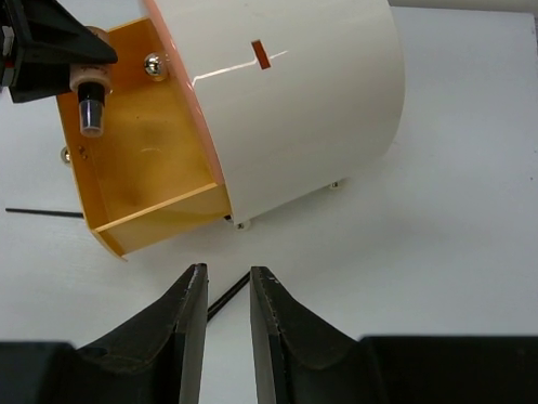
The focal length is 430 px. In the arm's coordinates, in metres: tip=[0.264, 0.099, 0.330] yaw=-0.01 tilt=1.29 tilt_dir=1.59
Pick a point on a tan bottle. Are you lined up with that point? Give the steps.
Tan bottle: at (90, 104)
Spot straight below the gripper: (265, 364)
Error right in the image ~ -0.133 m
Error up in the image ~ 0.194 m
Image right, in the arm's axes = (cos(yaw), sin(yaw)) = (cos(-0.01), sin(-0.01)) = (1.000, -0.010)
Image up, in the arm's axes = (-sin(yaw), cos(yaw)) = (0.010, 1.000)
Move = error right * image right + error up * image up = -0.133 * (1.000, -0.010) + 0.194 * (0.010, 1.000) = (-0.131, 0.195) m
Target = tip + move = (0.264, 0.099) + (-0.131, 0.195) = (0.133, 0.294) m
Length of the move = sqrt((-0.131)**2 + 0.195**2) = 0.235 m
Lined up (within 0.02 m)? 0.235 >= 0.02, so no
